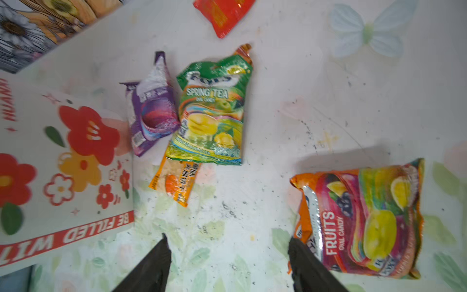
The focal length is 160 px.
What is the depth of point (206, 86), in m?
0.254
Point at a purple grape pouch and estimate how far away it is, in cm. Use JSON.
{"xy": [153, 118], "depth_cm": 27.7}
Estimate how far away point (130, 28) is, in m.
0.390
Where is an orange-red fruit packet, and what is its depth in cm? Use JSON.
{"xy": [224, 12], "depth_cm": 29.4}
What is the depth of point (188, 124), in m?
0.265
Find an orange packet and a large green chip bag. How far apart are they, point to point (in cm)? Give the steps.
Orange packet: at (172, 180), depth ≈ 28.1 cm
Large green chip bag: at (206, 140), depth ≈ 25.7 cm
Offset in the image plane ≈ 8.8 cm
Depth offset = 28.1 - 25.7 = 2.4 cm
Total distance = √(offset in the image plane² + depth offset²) = √(8.8² + 2.4²) = 9.1 cm
